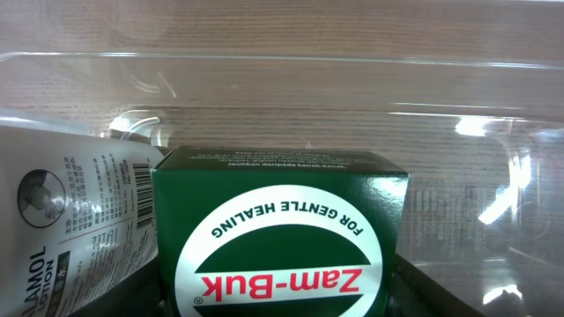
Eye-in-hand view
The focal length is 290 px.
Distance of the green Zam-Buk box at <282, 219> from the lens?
Depth: 71 millimetres.
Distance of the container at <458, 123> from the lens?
Depth: 160 millimetres.
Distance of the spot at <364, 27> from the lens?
Depth: 159 millimetres.
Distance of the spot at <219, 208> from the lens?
Depth: 69 millimetres.
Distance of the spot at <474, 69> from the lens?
Depth: 160 millimetres.
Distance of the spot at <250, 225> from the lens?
Depth: 71 millimetres.
